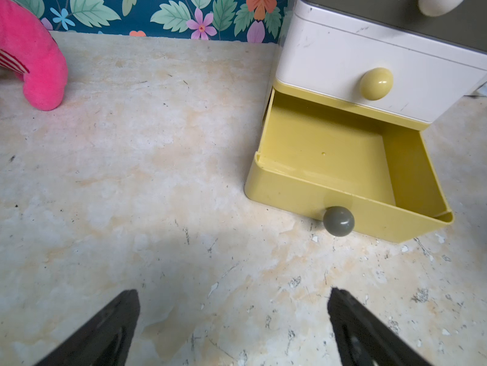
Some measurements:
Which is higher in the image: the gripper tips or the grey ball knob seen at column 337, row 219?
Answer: the grey ball knob seen at column 337, row 219
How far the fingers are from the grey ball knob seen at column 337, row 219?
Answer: approximately 14.4 cm
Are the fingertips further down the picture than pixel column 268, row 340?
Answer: nope
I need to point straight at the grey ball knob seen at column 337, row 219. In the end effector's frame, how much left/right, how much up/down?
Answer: 9.8 cm right, then 3.0 cm down
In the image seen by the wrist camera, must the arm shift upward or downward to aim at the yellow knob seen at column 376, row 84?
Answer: up
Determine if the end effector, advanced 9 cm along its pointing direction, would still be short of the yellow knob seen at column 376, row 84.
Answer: yep
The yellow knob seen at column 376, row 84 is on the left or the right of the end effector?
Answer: right
